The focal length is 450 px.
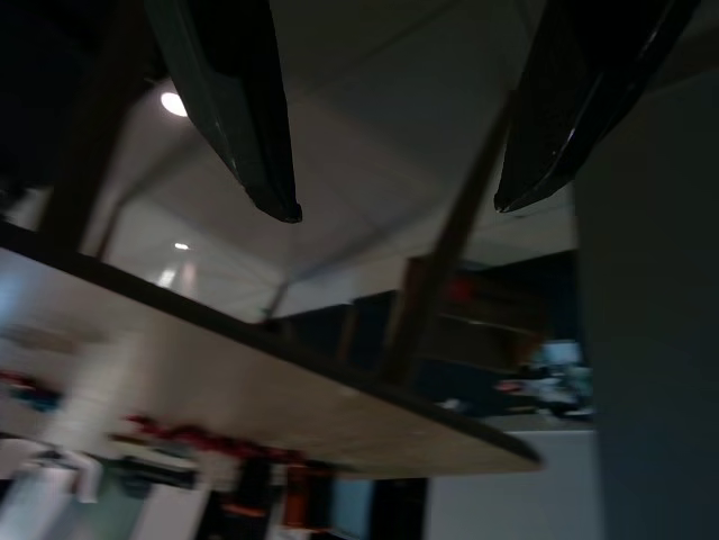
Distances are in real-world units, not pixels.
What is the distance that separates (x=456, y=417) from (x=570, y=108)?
1.582ft

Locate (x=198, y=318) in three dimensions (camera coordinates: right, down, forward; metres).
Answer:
(-0.135, 0.043, 0.371)

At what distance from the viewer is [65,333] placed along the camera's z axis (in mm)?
430

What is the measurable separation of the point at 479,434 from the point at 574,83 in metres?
0.510

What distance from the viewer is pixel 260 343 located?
15.34 inches

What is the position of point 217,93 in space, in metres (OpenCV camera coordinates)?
(-0.021, -0.026, 0.066)

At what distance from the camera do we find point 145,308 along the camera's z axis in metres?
0.359

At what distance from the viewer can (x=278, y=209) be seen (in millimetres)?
100

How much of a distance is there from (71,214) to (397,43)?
68.8 cm

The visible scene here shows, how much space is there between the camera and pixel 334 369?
1.404ft

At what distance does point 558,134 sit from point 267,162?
0.052 metres

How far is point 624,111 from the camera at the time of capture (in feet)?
0.239

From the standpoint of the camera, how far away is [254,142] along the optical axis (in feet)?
0.248

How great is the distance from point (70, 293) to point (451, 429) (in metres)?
0.395

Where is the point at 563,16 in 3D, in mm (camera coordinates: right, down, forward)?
(34, -42, 73)

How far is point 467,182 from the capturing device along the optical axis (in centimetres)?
79.4

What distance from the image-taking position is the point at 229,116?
0.230 feet
